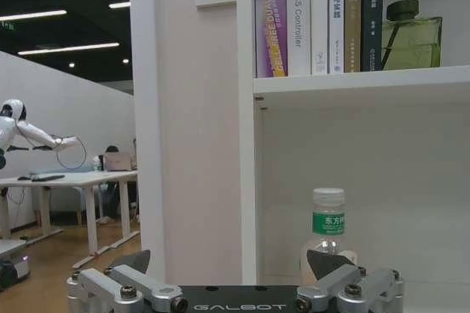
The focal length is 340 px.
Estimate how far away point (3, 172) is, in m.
3.711
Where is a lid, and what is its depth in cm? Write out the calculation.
Location: (327, 196)
Opposite edges: (313, 196), (344, 196)
Size in the image = 344 - 313 = 31 px
Real size ≈ 3.8 cm
Depth = focal length * real size / size in the image = 340 * 3.8 / 31 = 41.7 cm
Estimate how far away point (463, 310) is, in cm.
51.8
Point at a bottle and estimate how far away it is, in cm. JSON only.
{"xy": [416, 47], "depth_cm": 47.4}
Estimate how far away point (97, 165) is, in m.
4.411
